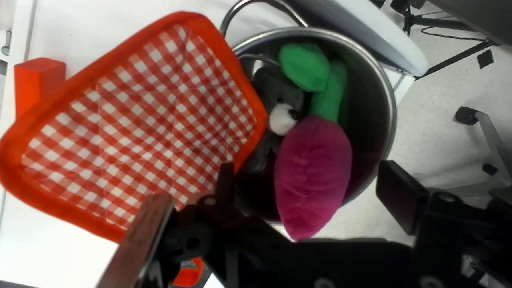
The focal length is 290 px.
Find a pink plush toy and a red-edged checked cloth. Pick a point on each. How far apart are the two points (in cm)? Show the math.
Pink plush toy: at (313, 162), depth ≈ 15.8 cm
Red-edged checked cloth: at (155, 116), depth ≈ 13.6 cm
Difference in the image plane ≈ 8.1 cm
Depth difference = 15.8 − 13.6 = 2.2 cm
Distance = √(difference in the image plane² + depth difference²) = √(8.1² + 2.2²) = 8.4 cm
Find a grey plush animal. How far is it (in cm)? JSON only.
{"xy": [280, 93], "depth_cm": 18.5}
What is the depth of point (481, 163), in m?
1.300
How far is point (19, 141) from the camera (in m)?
0.109
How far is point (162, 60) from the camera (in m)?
0.121
